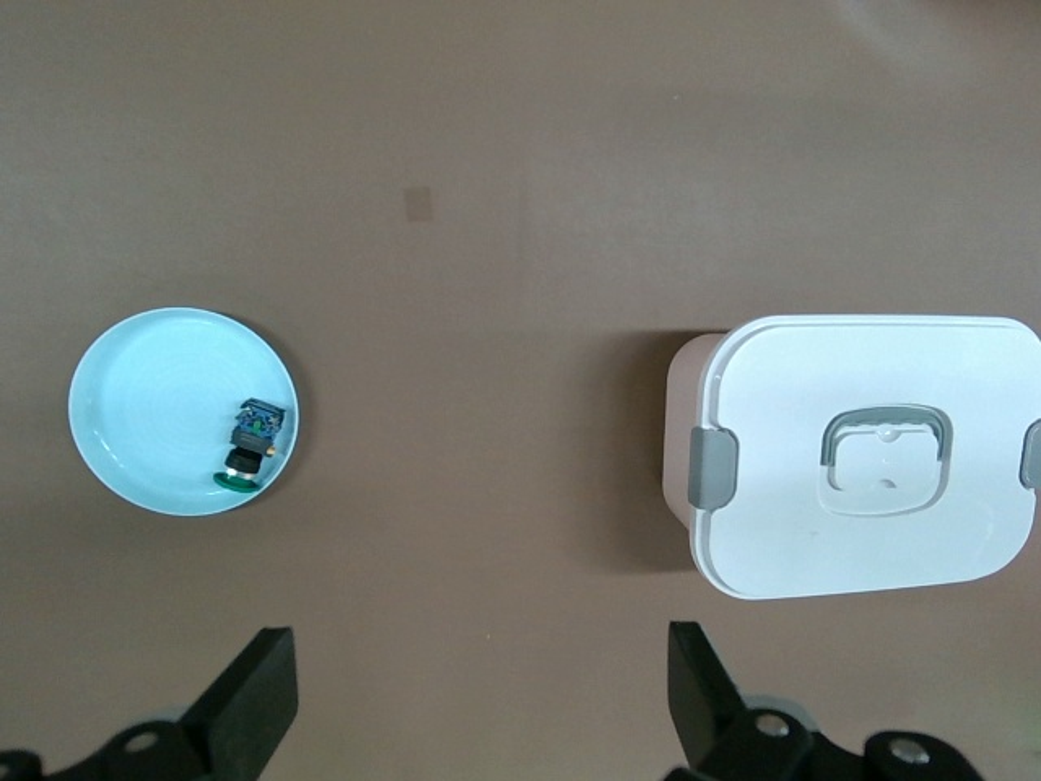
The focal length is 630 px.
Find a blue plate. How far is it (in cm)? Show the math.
Location: (160, 386)
Edges: (69, 411), (296, 411)
Size in pixels = 296 − 69 = 227 px
Real size ≈ 18.6 cm
Depth = focal length × real size / size in pixels = 630 × 18.6 / 227 = 51.6 cm
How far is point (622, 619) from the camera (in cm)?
66.7
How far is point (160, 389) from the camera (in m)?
0.552
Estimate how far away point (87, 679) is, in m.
0.583
